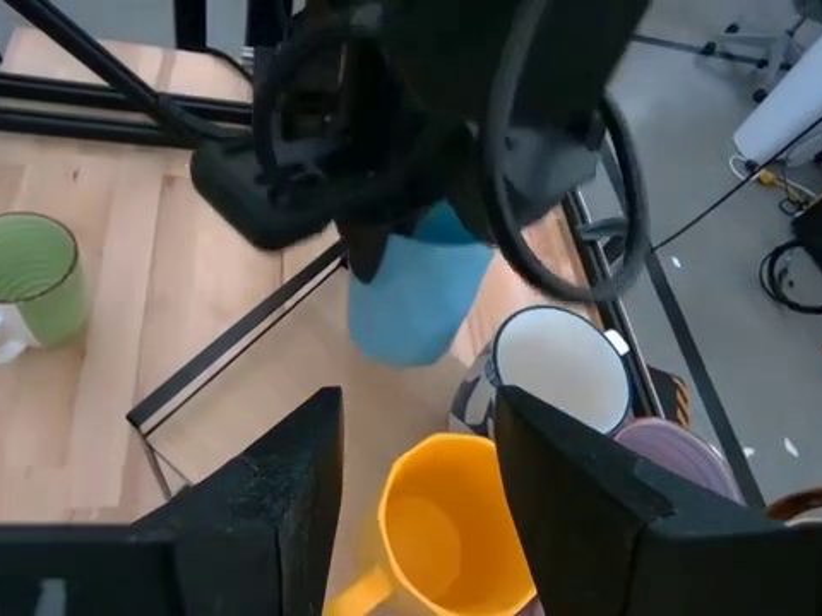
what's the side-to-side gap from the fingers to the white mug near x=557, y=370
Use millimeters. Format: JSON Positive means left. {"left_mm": -96}
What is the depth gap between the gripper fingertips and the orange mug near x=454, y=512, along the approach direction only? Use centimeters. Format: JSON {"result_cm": 18.1}
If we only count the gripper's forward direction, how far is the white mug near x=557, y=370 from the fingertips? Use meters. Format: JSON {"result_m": 0.191}
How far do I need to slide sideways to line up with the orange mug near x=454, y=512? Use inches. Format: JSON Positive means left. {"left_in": -1.6}
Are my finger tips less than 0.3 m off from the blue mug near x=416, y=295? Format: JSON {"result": true}
